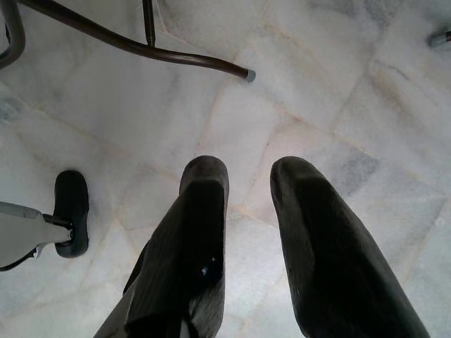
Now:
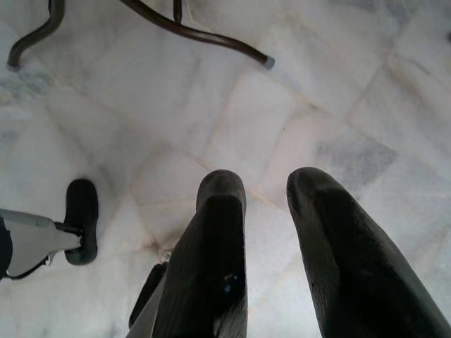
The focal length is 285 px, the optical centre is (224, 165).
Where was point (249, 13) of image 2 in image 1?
[226, 22]
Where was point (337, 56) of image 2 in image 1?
[319, 65]
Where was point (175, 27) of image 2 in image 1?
[149, 50]
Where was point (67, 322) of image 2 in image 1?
out of view
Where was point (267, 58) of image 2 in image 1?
[247, 71]
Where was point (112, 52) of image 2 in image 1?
[83, 71]
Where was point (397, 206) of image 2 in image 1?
[380, 213]
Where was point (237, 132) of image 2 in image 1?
[221, 150]
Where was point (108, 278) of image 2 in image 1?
[102, 303]
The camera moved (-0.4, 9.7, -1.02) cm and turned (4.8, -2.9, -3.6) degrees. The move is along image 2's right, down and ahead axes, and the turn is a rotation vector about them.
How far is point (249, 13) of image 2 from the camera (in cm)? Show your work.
Match in image 1: (226, 22)
Lens distortion: small
Without the rotation = (226, 22) rotated by (-4.8, 2.9, 3.6) degrees = (248, 51)
Disparity in y = 51 − 13 = 38 px
Pixels from centre = 51 − 165 = -114 px
Depth = (focal length × move down − pixels from centre × move ahead) ÷ disparity = (285 × 9.7 − (-114) × (-1.02)) ÷ 38 = (2764.5 − 116.28) ÷ 38 = 2648.22 ÷ 38 = 69.7 cm
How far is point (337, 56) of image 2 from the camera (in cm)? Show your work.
Match in image 1: (319, 65)
Lens distortion: small
Without the rotation = (319, 65) rotated by (-4.8, 2.9, 3.6) degrees = (338, 96)
Disparity in y = 96 − 56 = 40 px
Pixels from centre = 96 − 165 = -69 px
Depth = (focal length × move down − pixels from centre × move ahead) ÷ disparity = (285 × 9.7 − (-69) × (-1.02)) ÷ 40 = (2764.5 − 70.38) ÷ 40 = 2694.12 ÷ 40 = 67.4 cm
